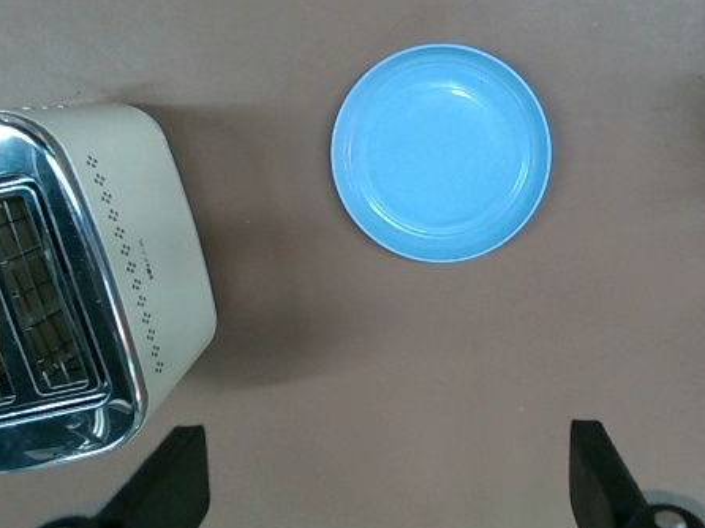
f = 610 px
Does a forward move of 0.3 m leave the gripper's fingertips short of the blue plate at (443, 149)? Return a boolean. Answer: true
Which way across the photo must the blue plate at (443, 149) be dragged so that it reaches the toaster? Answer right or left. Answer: left
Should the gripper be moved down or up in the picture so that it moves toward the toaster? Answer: up
